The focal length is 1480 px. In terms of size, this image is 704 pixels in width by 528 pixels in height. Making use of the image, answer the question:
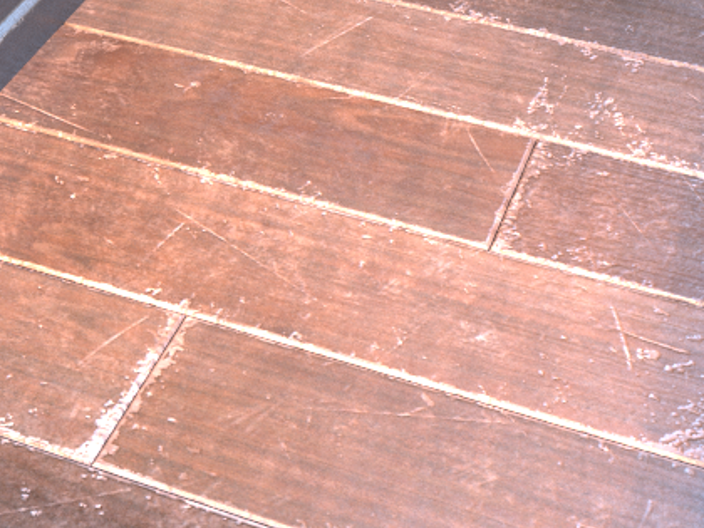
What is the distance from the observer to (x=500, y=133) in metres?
2.70

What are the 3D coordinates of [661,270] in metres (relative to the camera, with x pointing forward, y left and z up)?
(2.44, -0.50, -0.01)

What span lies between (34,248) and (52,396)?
1.07 ft

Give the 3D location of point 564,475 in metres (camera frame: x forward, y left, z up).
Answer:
(2.13, -0.30, -0.29)

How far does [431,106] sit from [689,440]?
0.85 meters

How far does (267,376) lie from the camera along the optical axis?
7.38 feet

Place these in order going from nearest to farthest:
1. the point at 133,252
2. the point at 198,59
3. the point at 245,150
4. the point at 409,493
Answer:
1. the point at 409,493
2. the point at 133,252
3. the point at 245,150
4. the point at 198,59

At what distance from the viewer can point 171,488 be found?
2.09 metres

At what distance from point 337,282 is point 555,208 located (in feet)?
1.37

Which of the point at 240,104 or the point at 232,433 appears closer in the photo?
the point at 232,433

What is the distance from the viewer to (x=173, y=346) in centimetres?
229

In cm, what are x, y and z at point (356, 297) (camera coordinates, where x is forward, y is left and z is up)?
(238, -1, -5)

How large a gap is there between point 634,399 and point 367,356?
40 centimetres

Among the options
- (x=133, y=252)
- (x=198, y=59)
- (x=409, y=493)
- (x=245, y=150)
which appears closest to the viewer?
(x=409, y=493)

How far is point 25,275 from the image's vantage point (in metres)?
2.39

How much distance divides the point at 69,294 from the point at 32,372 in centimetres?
17

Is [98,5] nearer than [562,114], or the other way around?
[562,114]

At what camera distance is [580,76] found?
2831 mm

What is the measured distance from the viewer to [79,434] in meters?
2.15

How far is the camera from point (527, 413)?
2.22m

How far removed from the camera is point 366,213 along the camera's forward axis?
252 cm

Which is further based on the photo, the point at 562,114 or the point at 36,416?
the point at 562,114

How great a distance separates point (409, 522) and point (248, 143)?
0.86 meters
